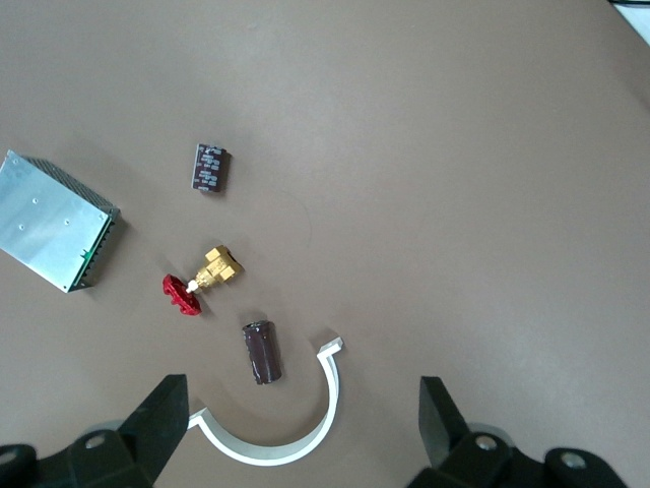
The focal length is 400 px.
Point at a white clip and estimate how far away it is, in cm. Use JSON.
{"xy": [311, 440], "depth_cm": 41.6}
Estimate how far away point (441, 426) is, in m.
0.118
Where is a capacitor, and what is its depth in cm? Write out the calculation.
Position in the image: (262, 352)
Opposite edges: (256, 321), (272, 382)
Apparent size = sqrt((272 - 256)^2 + (382 - 321)^2) = 63 px
Physical size: about 6.5 cm
Distance from the camera = focal length * physical size / apparent size = 400 * 6.5 / 63 = 41.3 cm
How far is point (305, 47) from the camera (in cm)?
40.6
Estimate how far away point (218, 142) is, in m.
0.424
